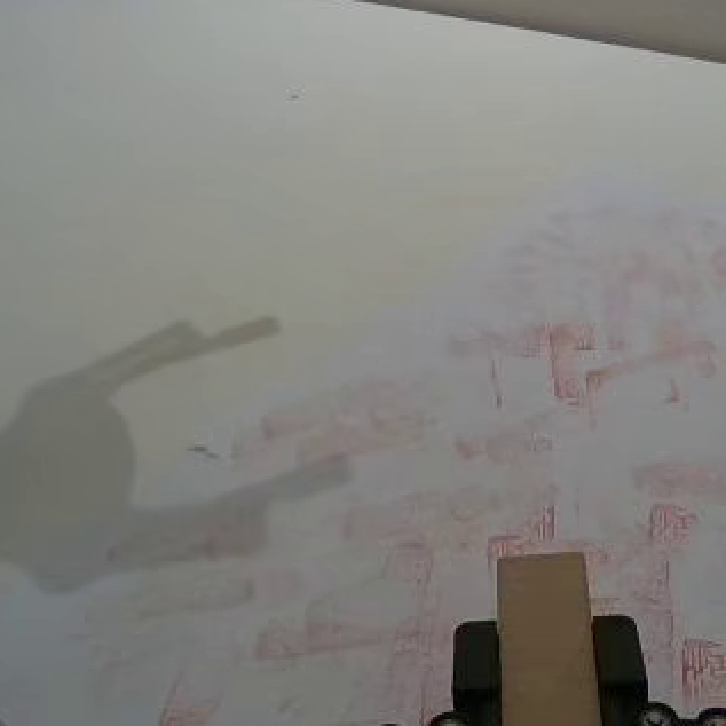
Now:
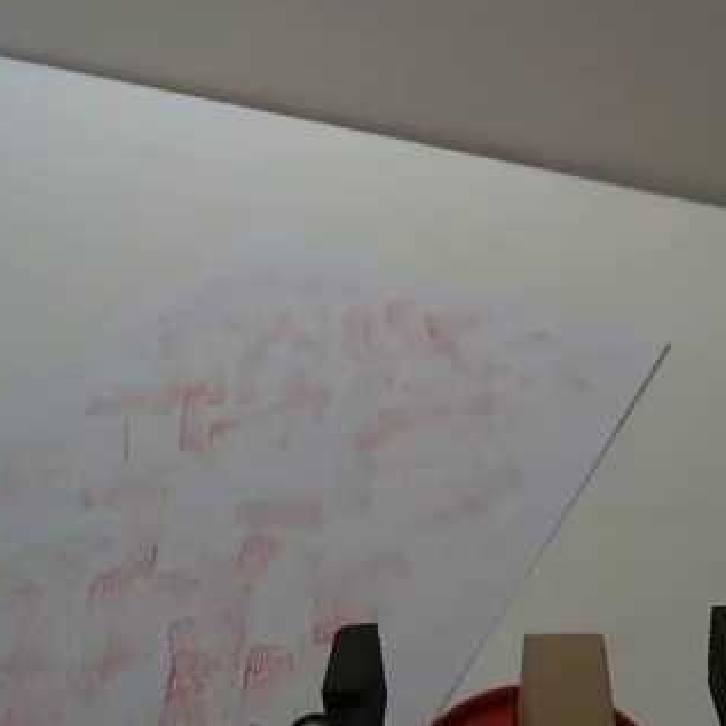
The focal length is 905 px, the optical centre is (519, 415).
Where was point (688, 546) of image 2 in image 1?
out of view
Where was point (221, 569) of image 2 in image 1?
[630, 541]
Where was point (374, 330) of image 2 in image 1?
out of view
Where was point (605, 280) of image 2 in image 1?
out of view
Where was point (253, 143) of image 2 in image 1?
[570, 70]
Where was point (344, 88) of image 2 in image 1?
[670, 8]
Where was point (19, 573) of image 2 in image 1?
[407, 527]
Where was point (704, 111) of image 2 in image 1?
out of view
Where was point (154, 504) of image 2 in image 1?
[540, 460]
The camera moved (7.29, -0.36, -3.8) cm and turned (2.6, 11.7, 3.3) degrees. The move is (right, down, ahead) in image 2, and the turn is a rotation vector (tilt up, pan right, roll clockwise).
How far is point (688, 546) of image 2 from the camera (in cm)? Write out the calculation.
Match in image 1: out of view, so can't triangulate
Depth by eye ≈ 28.4 cm
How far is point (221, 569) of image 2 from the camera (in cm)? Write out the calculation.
Match in image 1: (630, 541)
Lens distortion: small
With the camera's turn undone = (630, 541) rotated by (-2.6, -11.7, -3.3) degrees = (453, 581)
Shift in x = 453 - 221 = 232 px
Pixels from centre = 453 - 519 = -66 px
Depth = (focal length * move right - pixels from centre * move ahead) / shift = (905 * 7.29 - (-66) * (-3.8)) / 232 = (6597.45 - 250.8) / 232 = 6346.65 / 232 = 27.4 cm
